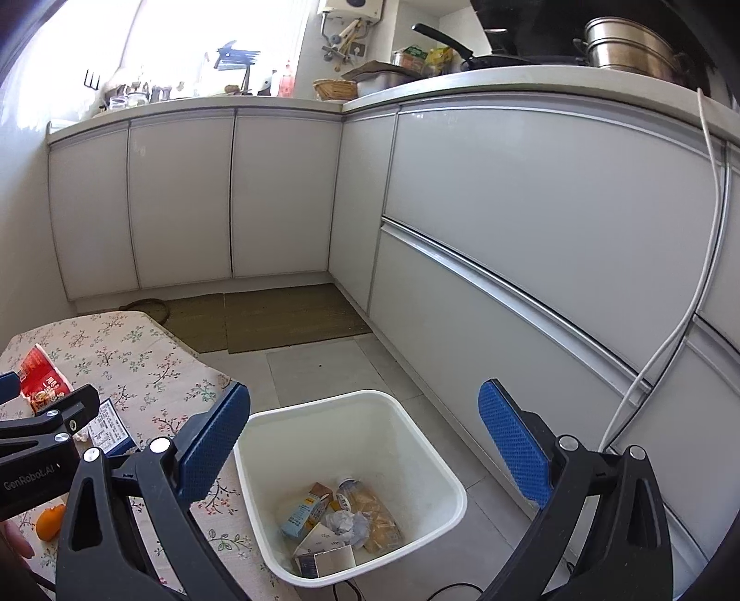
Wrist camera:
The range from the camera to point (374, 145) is 74.4 centimeters.
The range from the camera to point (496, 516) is 42.9 centimeters.
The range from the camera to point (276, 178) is 92.6 centimeters.
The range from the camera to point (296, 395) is 69.9 centimeters.
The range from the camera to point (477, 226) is 46.9 centimeters.
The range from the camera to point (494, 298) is 45.3 centimeters.
